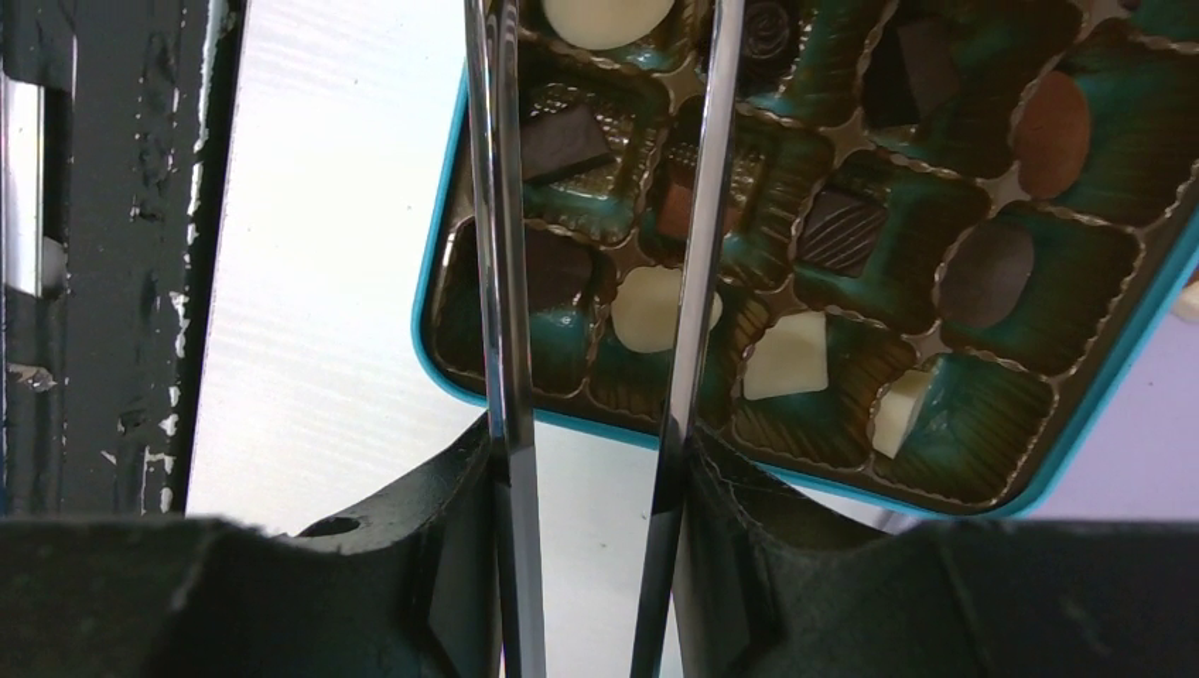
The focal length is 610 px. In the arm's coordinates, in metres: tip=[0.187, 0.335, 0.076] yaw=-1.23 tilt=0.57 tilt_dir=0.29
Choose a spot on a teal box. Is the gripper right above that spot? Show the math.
Teal box: at (1025, 373)
Spot straight below the gripper: (588, 380)
Error right in the image ≈ 0.124 m
Error up in the image ≈ 0.000 m
Image right, in the arm's axes = (cos(yaw), sin(yaw)) = (cos(-1.23), sin(-1.23)) = (0.334, -0.942)
Image up, in the arm's axes = (-sin(yaw), cos(yaw)) = (0.942, 0.334)
Move = error right × image right + error up × image up = 0.124 × (0.334, -0.942) + 0.000 × (0.942, 0.334) = (0.041, -0.117) m
Target = tip + move = (0.187, 0.335) + (0.041, -0.117) = (0.228, 0.218) m
Length of the move = √(0.041² + (-0.117)²) = 0.124 m
Lined up (within 0.02 m)? 0.124 ≥ 0.02, so no
